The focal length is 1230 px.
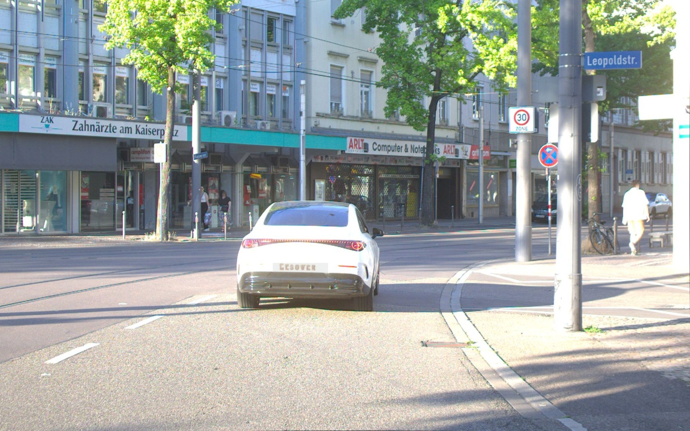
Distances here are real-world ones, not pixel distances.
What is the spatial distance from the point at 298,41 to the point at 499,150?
15.6m

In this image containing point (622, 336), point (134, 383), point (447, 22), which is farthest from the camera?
point (447, 22)

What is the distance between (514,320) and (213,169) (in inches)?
1338

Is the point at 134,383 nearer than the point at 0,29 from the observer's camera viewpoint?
Yes

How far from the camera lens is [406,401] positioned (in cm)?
926

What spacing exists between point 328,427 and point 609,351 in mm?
5330

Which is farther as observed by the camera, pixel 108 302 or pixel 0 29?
pixel 0 29

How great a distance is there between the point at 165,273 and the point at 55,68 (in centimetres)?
2136

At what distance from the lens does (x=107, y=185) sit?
169 feet

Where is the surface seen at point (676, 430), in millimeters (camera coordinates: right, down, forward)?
(2198, 1434, 8119)

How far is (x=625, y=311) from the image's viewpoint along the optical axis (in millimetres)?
18028

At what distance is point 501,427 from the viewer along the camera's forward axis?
834 cm

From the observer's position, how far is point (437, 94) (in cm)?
5480

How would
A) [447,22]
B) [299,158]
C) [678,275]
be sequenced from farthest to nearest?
1. [447,22]
2. [299,158]
3. [678,275]

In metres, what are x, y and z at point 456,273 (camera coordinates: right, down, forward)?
(2.32, 1.27, 25.23)

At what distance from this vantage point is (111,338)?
43.9 ft

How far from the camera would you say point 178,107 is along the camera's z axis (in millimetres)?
47325

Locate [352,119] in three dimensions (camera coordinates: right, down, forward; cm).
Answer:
(47, -425, 5742)

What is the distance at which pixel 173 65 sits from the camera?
41.3 meters

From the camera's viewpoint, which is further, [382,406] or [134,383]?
[134,383]

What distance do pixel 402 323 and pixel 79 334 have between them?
4091mm

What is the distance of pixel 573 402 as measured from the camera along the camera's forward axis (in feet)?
31.0

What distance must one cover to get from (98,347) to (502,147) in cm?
5934
